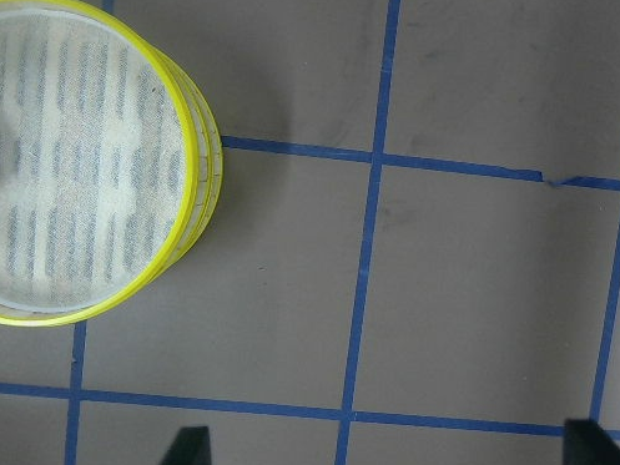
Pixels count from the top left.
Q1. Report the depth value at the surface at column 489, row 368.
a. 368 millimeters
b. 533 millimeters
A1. b

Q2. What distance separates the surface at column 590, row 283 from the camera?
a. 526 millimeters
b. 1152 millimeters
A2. a

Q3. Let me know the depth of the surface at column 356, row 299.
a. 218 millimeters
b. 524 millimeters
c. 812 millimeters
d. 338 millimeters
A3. b

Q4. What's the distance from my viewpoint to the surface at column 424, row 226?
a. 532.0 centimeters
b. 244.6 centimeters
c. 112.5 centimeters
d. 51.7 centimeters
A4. d

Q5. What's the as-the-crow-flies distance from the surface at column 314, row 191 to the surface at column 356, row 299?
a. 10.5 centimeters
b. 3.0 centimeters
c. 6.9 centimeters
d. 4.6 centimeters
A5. a

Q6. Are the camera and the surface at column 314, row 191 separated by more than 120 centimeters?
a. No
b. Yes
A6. a

